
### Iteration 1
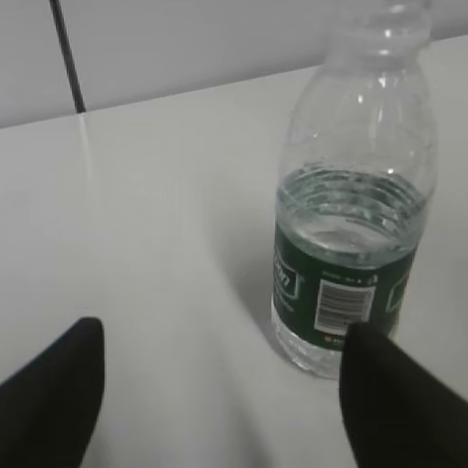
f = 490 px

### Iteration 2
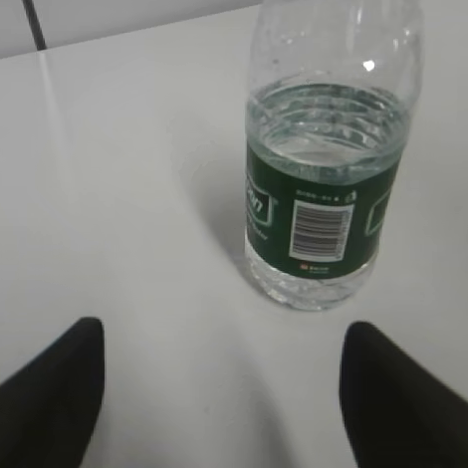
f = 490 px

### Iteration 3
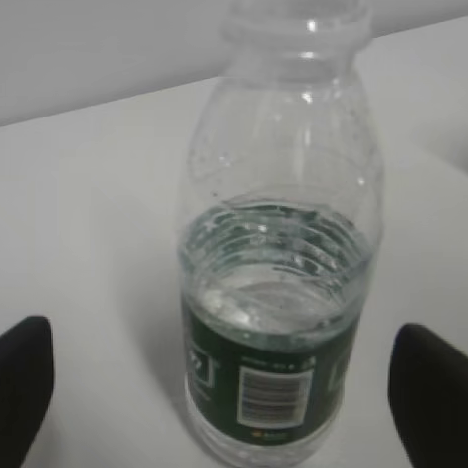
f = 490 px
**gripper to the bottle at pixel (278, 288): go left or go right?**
Right.

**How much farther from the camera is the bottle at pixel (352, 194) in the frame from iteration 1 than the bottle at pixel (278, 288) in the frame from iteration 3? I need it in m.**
0.048 m.

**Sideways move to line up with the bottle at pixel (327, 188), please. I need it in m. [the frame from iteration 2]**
Right 0.034 m.

